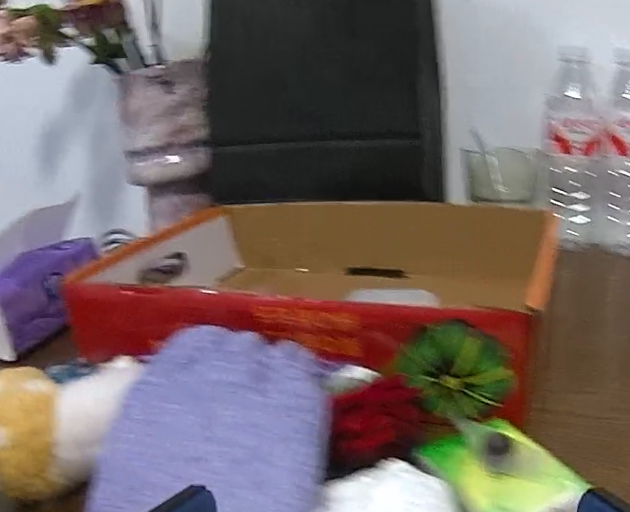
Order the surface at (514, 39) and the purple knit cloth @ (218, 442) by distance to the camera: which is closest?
the purple knit cloth @ (218, 442)
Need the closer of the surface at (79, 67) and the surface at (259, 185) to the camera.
the surface at (259, 185)
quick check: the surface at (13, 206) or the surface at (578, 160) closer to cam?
the surface at (578, 160)
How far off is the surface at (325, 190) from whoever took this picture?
59.9 cm
